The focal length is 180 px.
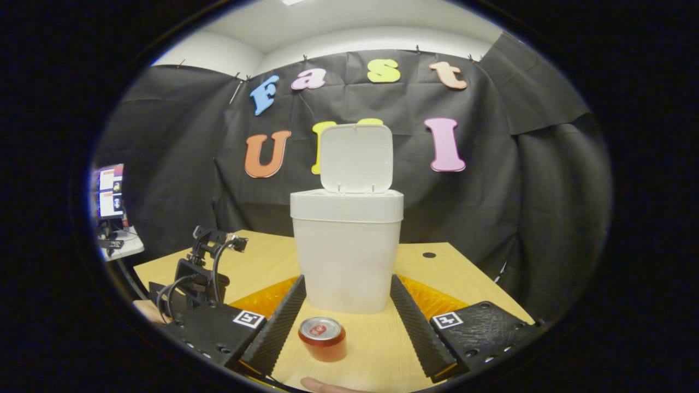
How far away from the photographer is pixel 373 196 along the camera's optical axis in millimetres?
260

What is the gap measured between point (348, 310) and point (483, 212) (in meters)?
0.74

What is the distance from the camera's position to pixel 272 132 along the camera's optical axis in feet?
2.82

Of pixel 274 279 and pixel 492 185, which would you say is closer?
pixel 274 279

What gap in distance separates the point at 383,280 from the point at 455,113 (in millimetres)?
855

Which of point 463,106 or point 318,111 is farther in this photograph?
point 318,111

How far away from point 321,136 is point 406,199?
47.5cm

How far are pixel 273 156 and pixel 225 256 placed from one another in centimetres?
62.3

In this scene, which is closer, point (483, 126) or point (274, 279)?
point (274, 279)

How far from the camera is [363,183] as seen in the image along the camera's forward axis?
446mm

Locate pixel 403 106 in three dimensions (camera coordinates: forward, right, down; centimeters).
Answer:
(71.1, 25.8, -53.8)

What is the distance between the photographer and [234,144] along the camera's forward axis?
0.88 metres

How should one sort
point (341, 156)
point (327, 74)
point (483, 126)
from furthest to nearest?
point (327, 74) → point (483, 126) → point (341, 156)

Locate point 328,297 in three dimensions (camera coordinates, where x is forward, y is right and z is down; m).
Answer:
(0.314, -0.049, 0.227)

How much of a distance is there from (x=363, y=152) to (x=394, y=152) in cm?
36.7

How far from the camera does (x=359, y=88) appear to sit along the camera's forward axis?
760mm

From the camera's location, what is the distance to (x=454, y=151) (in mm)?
635

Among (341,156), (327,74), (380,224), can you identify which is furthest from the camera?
(327,74)

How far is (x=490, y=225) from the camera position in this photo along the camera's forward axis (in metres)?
0.64

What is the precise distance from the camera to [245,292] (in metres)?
0.35

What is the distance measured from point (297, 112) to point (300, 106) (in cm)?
4.9

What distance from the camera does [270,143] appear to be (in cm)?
86.1

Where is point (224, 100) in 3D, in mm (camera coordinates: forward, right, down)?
(827, -984, -893)
